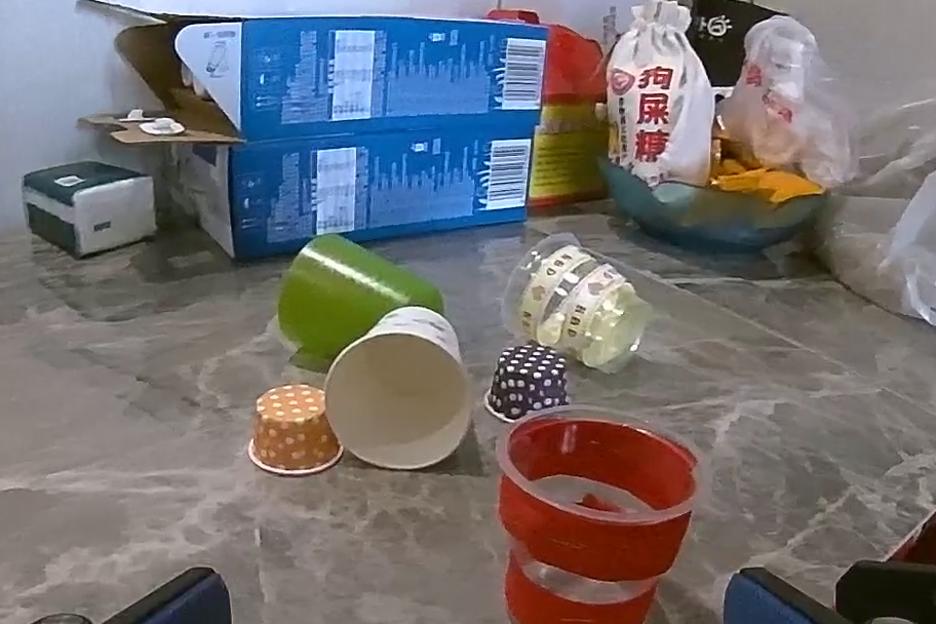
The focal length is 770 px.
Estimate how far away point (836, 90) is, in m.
0.646
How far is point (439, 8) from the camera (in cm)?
88.8
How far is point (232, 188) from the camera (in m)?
0.584
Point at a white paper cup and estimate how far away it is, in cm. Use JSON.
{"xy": [398, 391], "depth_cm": 36.1}
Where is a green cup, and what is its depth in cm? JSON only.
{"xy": [341, 289], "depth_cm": 43.4}
